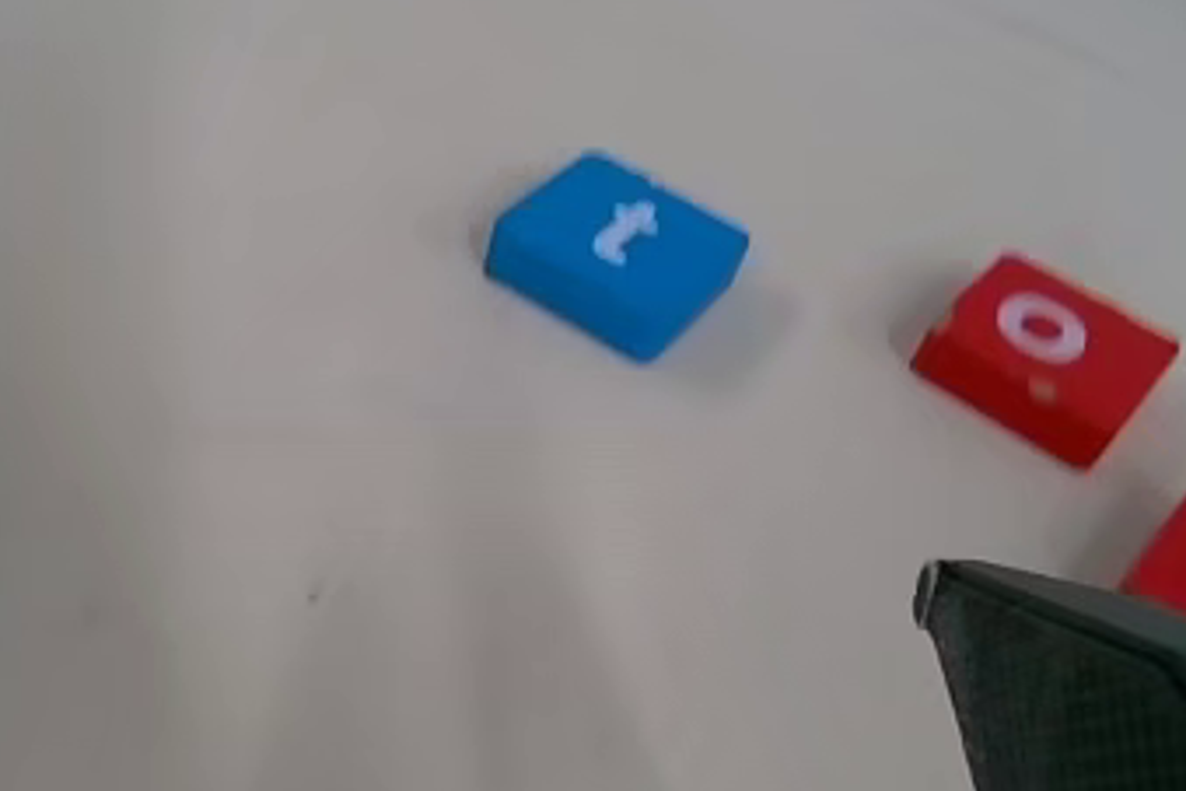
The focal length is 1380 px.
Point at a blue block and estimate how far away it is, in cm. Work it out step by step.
Location: (610, 250)
Edge pixels: (523, 200), (708, 306)
Span in the image = √((708 - 523)² + (306 - 200)²) = 213 px
True span ≈ 3.2 cm
Depth = focal length × true span / span in the image = 1380 × 3.2 / 213 = 20.7 cm
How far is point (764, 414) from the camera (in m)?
0.196
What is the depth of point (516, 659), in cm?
16.4
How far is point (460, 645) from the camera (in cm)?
16.5
